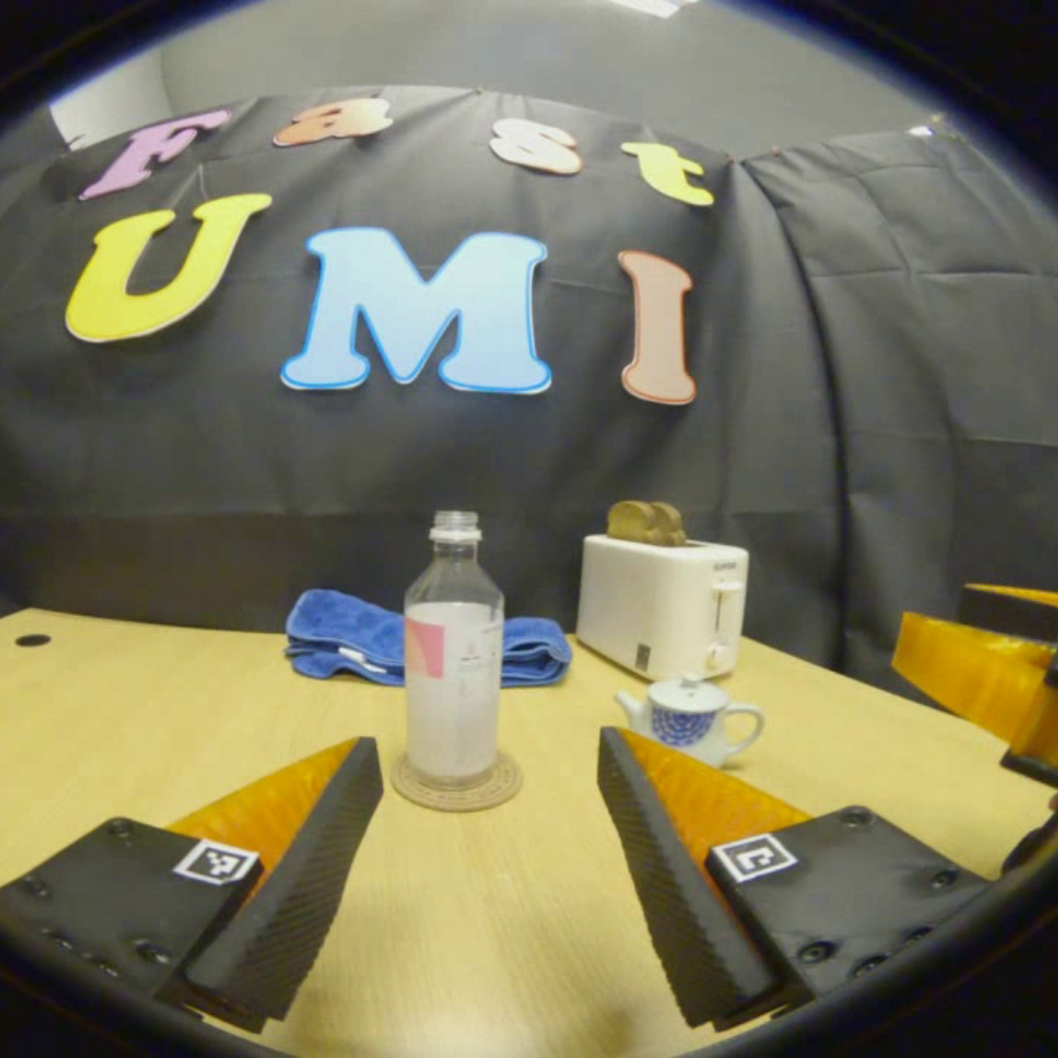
> In image terms, which way, left or right, should the gripper shift to go from the bottle near x=454, y=600 over to the teapot lid?
right
> If the teapot lid were pushed toward the right edge of the photo, would it get horizontally farther from the bottle near x=454, y=600?
yes
